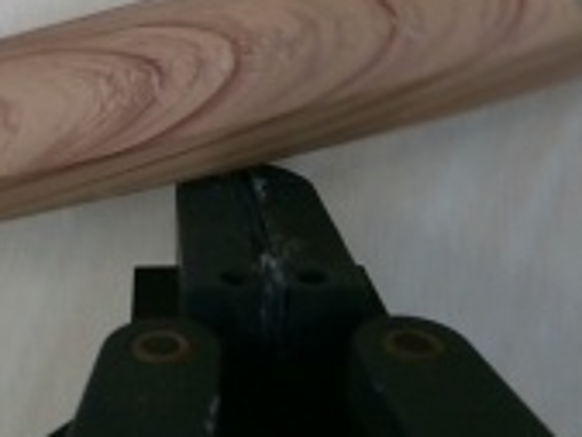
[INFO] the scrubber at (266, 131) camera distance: Not in this picture
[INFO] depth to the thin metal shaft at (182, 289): Not in view
[INFO] wooden handle pixel: (277, 60)
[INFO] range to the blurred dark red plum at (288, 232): Not in view
